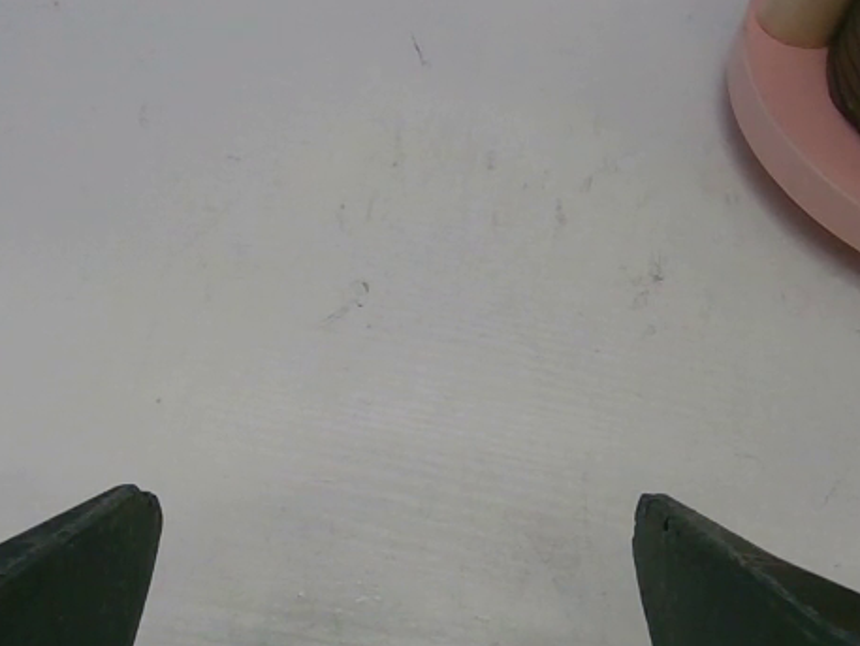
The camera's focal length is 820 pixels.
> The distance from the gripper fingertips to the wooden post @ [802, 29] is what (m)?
0.235 meters
